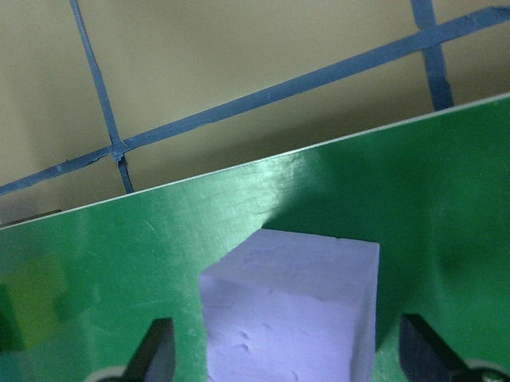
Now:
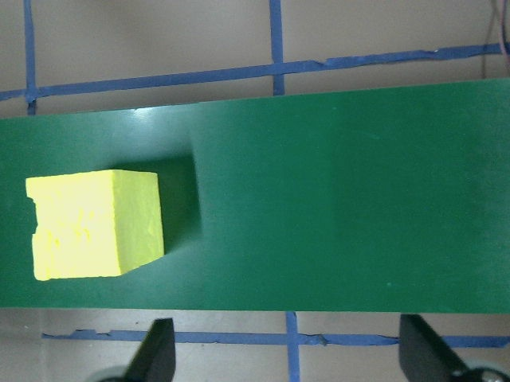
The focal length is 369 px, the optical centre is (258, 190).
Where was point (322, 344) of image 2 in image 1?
out of view
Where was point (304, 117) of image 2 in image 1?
out of view
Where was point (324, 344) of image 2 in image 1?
out of view
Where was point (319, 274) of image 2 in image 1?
out of view
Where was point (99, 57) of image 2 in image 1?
[177, 88]
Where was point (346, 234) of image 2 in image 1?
out of view
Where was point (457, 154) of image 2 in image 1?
out of view
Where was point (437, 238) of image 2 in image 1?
out of view
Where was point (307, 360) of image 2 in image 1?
out of view
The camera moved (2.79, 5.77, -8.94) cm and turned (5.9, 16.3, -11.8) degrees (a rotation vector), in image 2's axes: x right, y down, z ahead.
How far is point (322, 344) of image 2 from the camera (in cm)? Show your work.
Match in image 1: out of view, so can't triangulate
Depth ≈ 31.5 cm
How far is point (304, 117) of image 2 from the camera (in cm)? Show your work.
Match in image 1: out of view, so can't triangulate
Depth ≈ 24.3 cm
